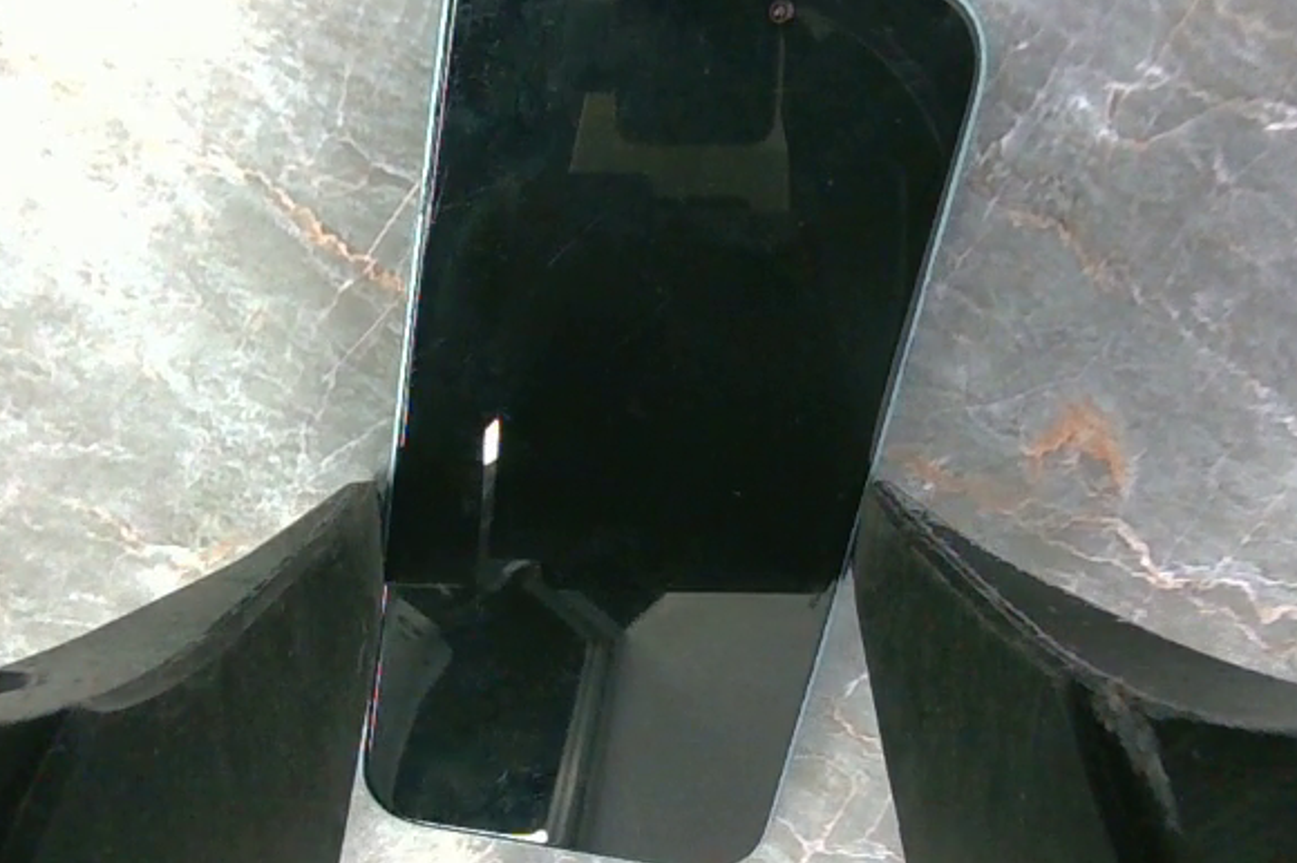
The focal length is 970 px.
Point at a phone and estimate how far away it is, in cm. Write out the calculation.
Position in the image: (705, 103)
Edges: (406, 347), (879, 432)
Apparent size = sqrt((879 - 406)**2 + (432 - 347)**2) = 481 px
Physical size ~ 7.1 cm
Depth = focal length * physical size / apparent size = 970 * 7.1 / 481 = 14.3 cm
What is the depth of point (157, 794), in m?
0.074
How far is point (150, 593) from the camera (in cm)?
15.8
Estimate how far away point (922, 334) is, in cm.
14.7
